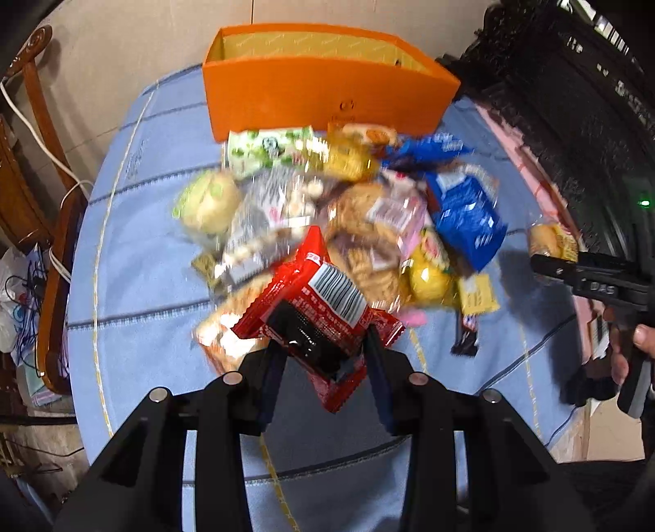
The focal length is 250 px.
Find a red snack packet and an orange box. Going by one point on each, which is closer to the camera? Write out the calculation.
Red snack packet: at (310, 309), depth ≈ 9.9 cm
Orange box: at (269, 76), depth ≈ 20.5 cm
Comparison: 9.9 < 20.5
Closer to the camera: red snack packet
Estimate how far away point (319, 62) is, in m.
0.20
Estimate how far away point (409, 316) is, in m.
0.20
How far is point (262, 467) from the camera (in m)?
0.16
